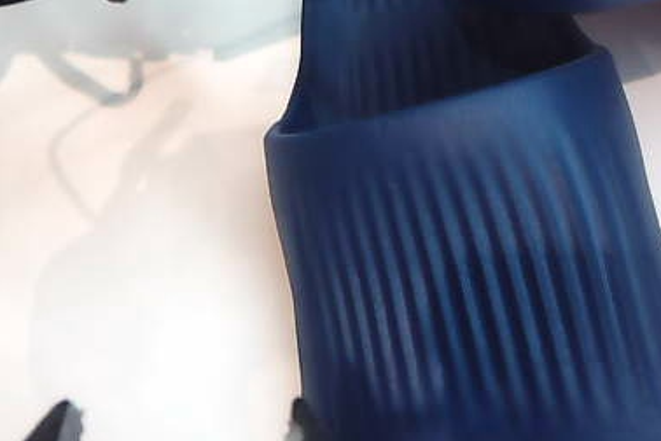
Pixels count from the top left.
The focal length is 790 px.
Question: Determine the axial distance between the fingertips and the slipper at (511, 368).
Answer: Roughly 64 millimeters.

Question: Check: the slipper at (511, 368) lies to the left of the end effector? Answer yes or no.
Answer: No.

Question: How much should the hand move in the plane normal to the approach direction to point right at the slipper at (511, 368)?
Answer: Right: 65 millimeters, then down: 64 millimeters.

